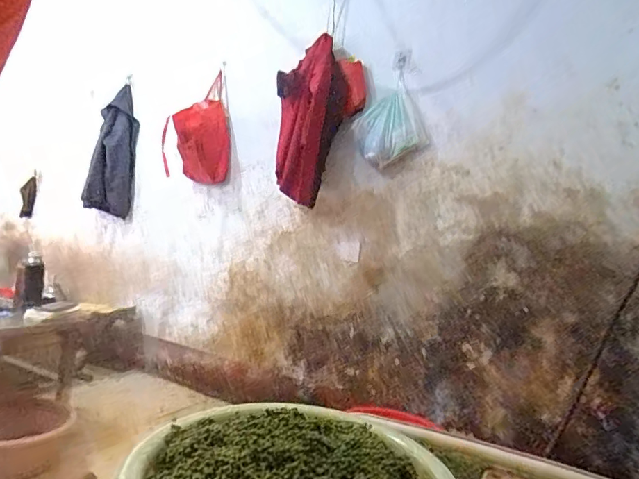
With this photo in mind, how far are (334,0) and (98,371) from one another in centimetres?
205.4

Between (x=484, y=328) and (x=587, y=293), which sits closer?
(x=587, y=293)

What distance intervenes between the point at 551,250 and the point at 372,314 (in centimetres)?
69.6

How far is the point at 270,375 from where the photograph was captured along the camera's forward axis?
2051 mm

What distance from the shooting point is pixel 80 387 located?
2.15 meters

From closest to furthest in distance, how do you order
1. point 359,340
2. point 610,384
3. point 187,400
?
point 610,384
point 359,340
point 187,400

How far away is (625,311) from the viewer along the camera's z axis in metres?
1.48

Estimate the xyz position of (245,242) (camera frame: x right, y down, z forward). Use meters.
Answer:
(-0.349, 0.015, 2.154)

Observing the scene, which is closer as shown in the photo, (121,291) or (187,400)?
(187,400)

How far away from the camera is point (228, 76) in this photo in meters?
2.23

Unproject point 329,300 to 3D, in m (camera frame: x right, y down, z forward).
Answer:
(0.042, 0.258, 1.914)

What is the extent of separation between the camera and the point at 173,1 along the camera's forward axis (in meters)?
2.34

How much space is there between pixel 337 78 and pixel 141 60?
4.016 feet

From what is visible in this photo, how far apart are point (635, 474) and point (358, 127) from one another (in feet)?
4.90

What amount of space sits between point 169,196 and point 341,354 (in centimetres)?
122.7

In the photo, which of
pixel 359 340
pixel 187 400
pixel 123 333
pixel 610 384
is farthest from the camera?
pixel 123 333

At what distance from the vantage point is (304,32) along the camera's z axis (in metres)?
2.03

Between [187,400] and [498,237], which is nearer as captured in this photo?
[498,237]

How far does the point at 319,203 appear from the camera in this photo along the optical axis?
1951mm

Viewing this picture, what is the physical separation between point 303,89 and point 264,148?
37.7cm

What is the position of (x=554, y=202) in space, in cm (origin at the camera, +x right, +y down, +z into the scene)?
(77.4, -12.2, 150.2)

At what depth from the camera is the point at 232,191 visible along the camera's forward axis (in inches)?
86.24

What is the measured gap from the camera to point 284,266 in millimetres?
2035
